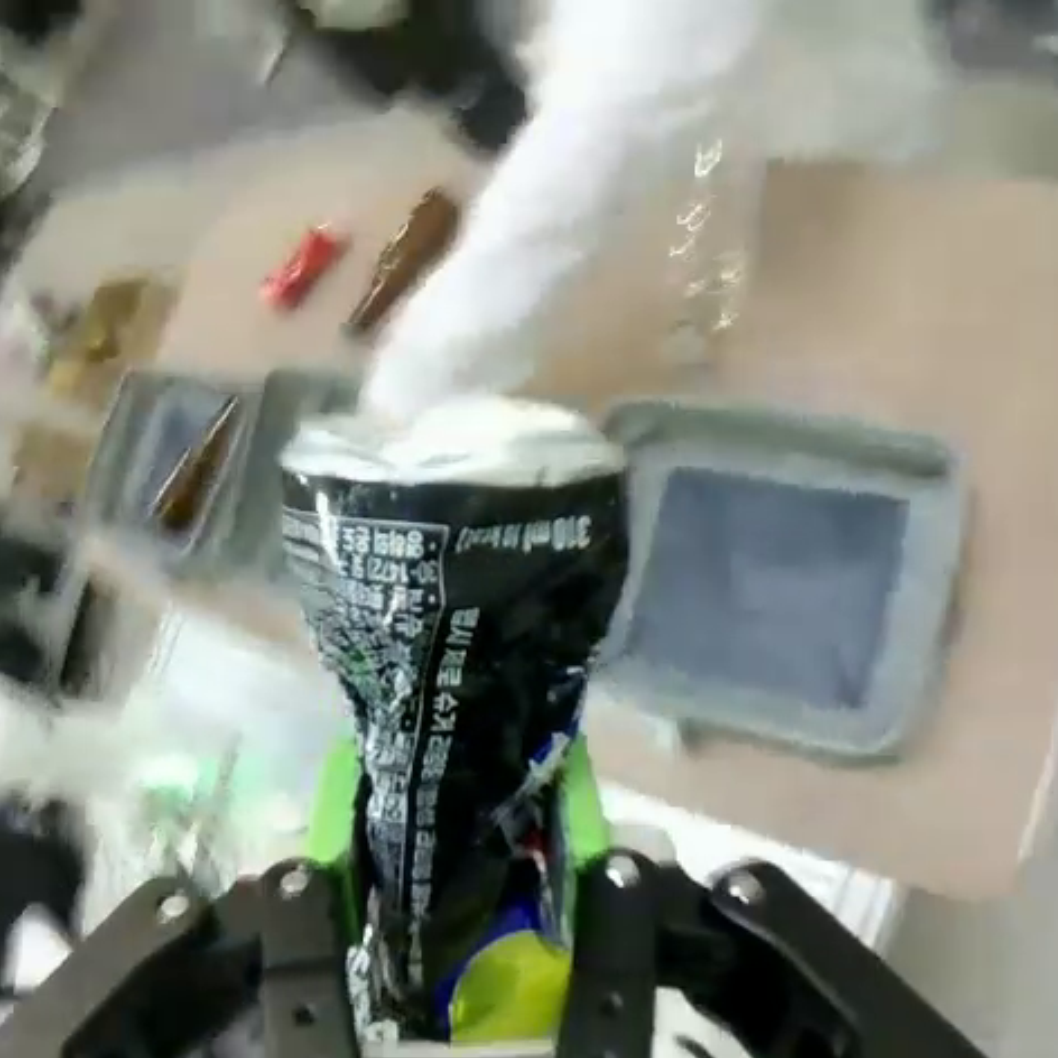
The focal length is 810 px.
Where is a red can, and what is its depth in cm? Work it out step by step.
Location: (288, 285)
Edges: (271, 305), (334, 232)
Size in the image = sqrt((334 - 271)^2 + (305 - 232)^2) = 96 px
True size: about 12.2 cm
Depth = focal length * true size / size in the image = 810 * 12.2 / 96 = 102.9 cm
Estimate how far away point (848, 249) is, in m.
0.619
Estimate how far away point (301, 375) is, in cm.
82.0
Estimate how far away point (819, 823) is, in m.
0.529
